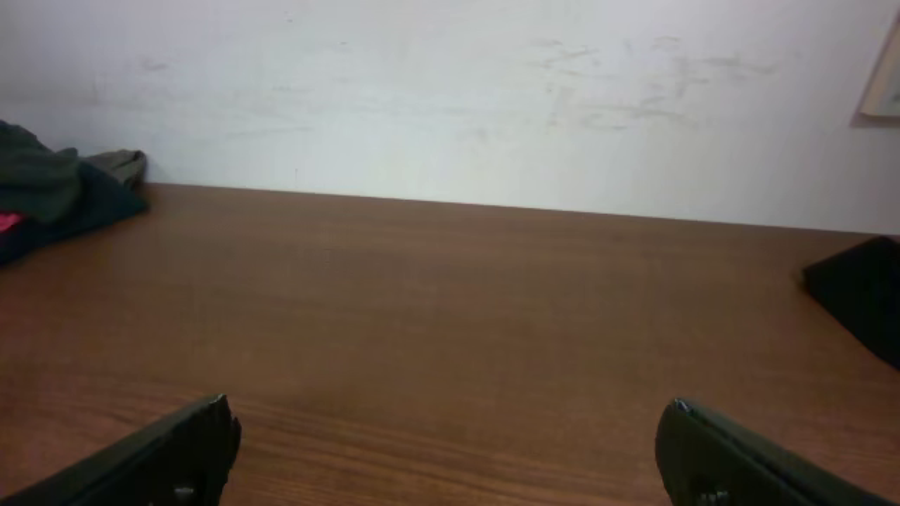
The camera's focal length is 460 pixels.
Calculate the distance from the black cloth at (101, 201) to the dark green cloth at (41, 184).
~7.1 cm.
